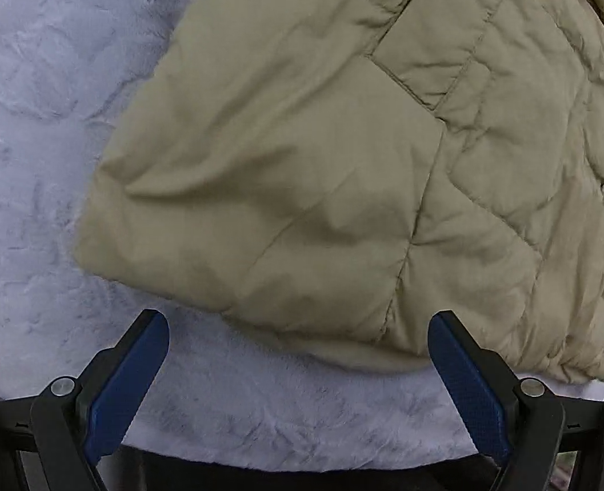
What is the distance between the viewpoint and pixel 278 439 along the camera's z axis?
165 mm

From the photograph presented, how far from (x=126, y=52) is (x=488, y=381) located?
14.9 cm

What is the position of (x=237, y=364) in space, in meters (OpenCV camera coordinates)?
(-0.027, 0.051, 0.144)

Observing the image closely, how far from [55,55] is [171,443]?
17.4 centimetres

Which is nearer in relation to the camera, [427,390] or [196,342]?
[196,342]

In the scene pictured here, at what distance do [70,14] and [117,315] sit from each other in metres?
0.115

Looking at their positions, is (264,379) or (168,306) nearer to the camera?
(168,306)

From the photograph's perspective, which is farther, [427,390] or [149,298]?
[427,390]

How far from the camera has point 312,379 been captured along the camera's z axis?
160 mm

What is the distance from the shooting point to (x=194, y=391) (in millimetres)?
140

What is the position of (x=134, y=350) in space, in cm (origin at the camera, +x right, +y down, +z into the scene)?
(-4.5, 2.9, 8.5)

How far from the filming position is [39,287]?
0.106 metres

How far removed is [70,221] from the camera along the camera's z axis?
0.350ft

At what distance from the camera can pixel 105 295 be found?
11.7 centimetres

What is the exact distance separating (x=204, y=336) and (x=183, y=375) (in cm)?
2.1

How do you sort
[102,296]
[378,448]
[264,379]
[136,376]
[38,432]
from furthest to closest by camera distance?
[378,448] → [264,379] → [102,296] → [136,376] → [38,432]

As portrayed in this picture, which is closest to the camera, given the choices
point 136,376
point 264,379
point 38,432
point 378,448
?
point 38,432

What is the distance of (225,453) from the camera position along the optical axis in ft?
0.516

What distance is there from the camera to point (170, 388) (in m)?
0.136

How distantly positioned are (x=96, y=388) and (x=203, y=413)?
0.089m

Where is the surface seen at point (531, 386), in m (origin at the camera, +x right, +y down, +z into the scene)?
(0.055, 0.035, 0.067)

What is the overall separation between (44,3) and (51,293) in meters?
0.110

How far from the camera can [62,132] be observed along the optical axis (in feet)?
0.321
